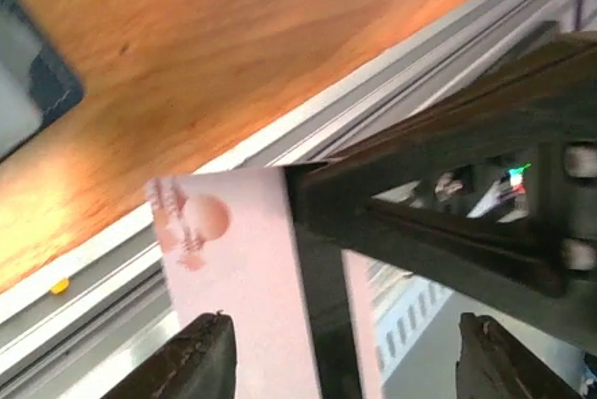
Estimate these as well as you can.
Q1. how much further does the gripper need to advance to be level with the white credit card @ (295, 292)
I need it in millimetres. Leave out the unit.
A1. 37

